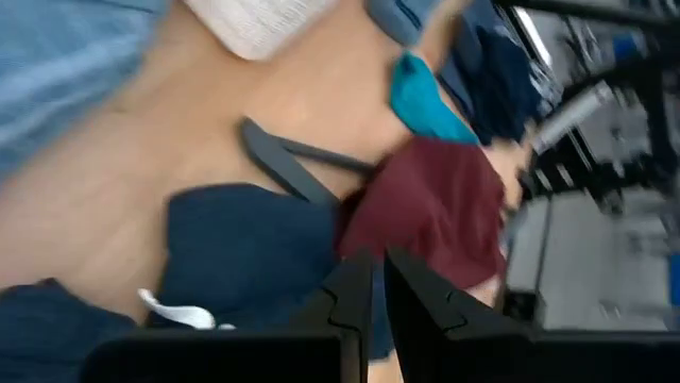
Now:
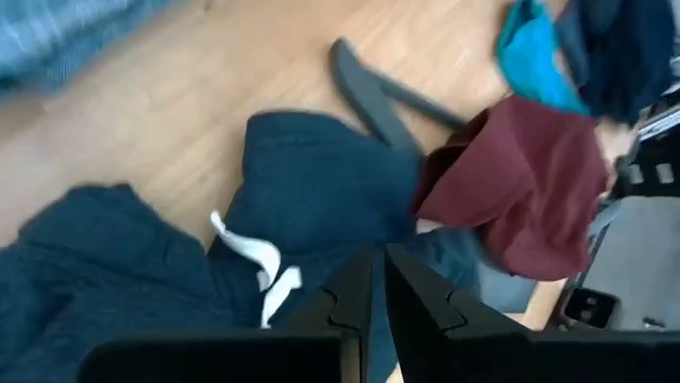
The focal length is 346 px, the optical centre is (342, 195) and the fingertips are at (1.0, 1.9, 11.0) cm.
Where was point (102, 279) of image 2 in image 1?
[31, 371]
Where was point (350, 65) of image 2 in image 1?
[258, 137]
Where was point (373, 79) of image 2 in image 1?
[281, 144]
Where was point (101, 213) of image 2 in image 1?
[26, 312]
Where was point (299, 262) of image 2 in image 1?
[231, 319]
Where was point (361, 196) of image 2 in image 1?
[286, 248]
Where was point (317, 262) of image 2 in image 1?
[249, 316]
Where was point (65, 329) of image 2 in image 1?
out of view
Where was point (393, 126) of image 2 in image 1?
[306, 181]
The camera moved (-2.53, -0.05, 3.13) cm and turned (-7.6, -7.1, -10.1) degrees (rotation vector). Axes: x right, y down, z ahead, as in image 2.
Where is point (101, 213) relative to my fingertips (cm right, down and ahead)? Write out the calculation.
In image 1: (26, 312)
Lens distortion: small
Corrected for the turn = (26, 312) rotated by (7.6, 7.1, 10.1) degrees = (93, 208)
Parallax in x = 93 - 101 = -8 px, too small to triangulate
Depth by eye ≈ 12.2 cm
Right of the camera = (x - centre x) · depth / focal length = (101 - 342) · 12.2 / 346 = -8.5 cm
Down from the camera = (y - centre y) · depth / focal length = (213 - 195) · 12.2 / 346 = 0.6 cm
From the fingertips = (right, down, depth) - fingertips = (-8.5, 0.6, 12.2) - (1.0, 1.9, 11.0) = (-9.5, -1.3, 1.2) cm
Between the fingers? no
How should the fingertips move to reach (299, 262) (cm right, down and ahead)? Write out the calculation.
In image 1: (231, 319)
Lens distortion: small
Corrected for the turn = (231, 319) rotated by (7.6, 7.1, 10.1) degrees = (265, 250)
Parallax in x = 265 - 299 = -34 px
Pixels from centre = 265 - 342 = -77 px
Depth = (focal length · move right - pixels from centre · move ahead) / parallax = (346 · (-2.53) - (-77) · 3.13) / (-34) = (-875.38 - (-241.01)) / (-34) = -634.37 / (-34) = 18.7 cm
Right of the camera = (x - centre x) · depth / focal length = (299 - 342) · 18.7 / 346 = -2.3 cm
Down from the camera = (y - centre y) · depth / focal length = (262 - 195) · 18.7 / 346 = 3.6 cm
From the fingertips = (right, down, depth) - fingertips = (-2.3, 3.6, 18.7) - (1.0, 1.9, 11.0) = (-3.3, 1.7, 7.7) cm
Between the fingers? no
